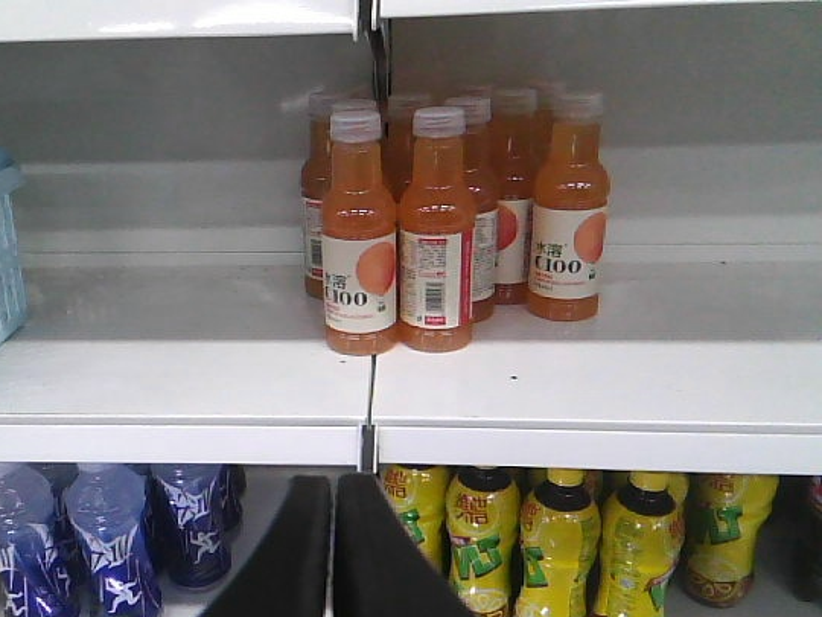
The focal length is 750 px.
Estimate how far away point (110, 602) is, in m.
0.721
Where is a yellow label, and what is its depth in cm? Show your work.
Pixel: (481, 518)
Edge pixels: (451, 550), (510, 555)
Apparent span = √((510 − 451)² + (555 − 550)²) = 59 px
Physical span ≈ 5.4 cm
Distance from the camera = focal length × physical span ÷ apparent span = 750 × 5.4 ÷ 59 = 68.6 cm
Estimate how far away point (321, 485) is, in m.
0.115
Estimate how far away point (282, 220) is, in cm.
84.3
